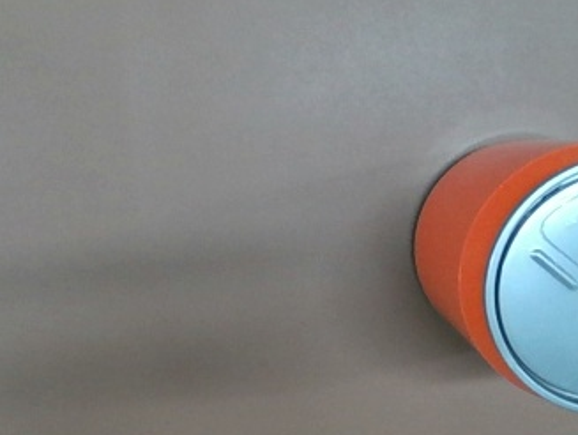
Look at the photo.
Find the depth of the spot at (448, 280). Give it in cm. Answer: The spot at (448, 280) has a depth from the camera of 50.7 cm.
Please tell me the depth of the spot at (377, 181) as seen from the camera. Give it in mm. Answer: In camera coordinates, the spot at (377, 181) has a depth of 625 mm.
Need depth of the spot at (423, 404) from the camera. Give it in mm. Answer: The spot at (423, 404) has a depth from the camera of 651 mm.
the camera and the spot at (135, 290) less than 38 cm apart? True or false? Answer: false
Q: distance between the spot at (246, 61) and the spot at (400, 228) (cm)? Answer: The 3D distance between the spot at (246, 61) and the spot at (400, 228) comes to 20.4 cm.
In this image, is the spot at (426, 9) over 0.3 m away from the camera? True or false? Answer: true
